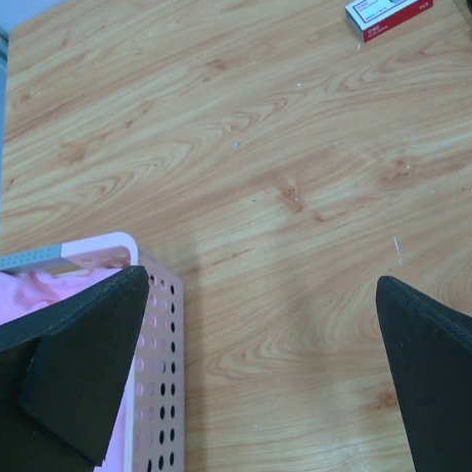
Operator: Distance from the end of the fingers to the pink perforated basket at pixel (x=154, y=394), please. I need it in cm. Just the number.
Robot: 15.8
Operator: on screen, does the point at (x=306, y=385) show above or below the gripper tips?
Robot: below
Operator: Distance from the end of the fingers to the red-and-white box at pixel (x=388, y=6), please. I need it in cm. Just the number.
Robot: 32.4
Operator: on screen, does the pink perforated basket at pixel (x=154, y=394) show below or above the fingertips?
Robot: below
